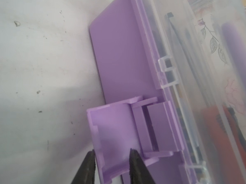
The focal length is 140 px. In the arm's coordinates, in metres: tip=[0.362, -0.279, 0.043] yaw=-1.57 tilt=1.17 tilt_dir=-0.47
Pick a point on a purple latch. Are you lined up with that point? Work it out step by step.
Purple latch: at (110, 131)
Going straight down, the gripper lands at: (109, 160)
Offset right in the picture ~ -0.002 m
Offset up in the picture ~ 0.018 m
Picture right, in the arm's axes = (cos(yaw), sin(yaw)) = (cos(-1.57), sin(-1.57)) = (0.001, -1.000)
Picture up, in the arm's axes = (-sin(yaw), cos(yaw)) = (1.000, 0.001)
Move = offset right * picture right + offset up * picture up = -0.002 * (0.001, -1.000) + 0.018 * (1.000, 0.001) = (0.018, 0.002) m
Target = tip + move = (0.362, -0.279) + (0.018, 0.002) = (0.380, -0.277) m
Length of the move = sqrt(0.018**2 + 0.002**2) = 0.018 m
Lined up (within 0.02 m)? 0.018 < 0.02, so yes
